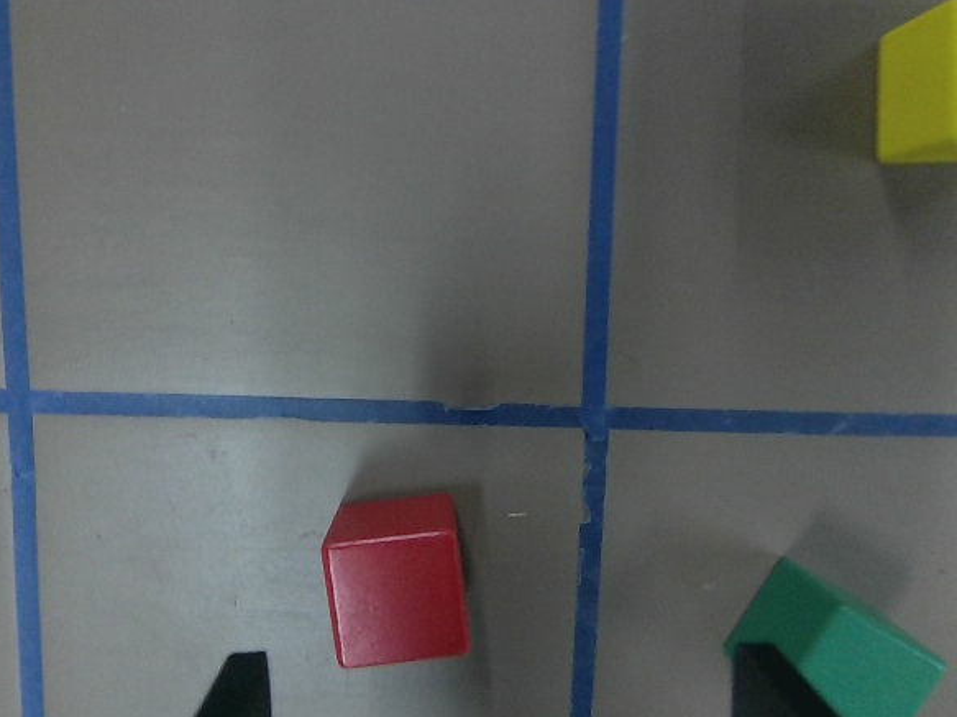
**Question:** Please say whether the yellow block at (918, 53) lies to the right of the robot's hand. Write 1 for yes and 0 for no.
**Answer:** 1

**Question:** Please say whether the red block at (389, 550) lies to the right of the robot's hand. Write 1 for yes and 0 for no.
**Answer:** 0

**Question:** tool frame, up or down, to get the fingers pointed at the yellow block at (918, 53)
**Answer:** Move the gripper up.

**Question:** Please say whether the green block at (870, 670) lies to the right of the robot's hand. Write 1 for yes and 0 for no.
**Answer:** 1

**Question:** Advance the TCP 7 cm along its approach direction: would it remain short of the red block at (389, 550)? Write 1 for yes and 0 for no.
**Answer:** 1

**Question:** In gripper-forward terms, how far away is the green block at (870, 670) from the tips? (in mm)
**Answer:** I'd say 114 mm.

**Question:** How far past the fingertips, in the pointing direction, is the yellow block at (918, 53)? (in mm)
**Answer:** Estimated 133 mm.

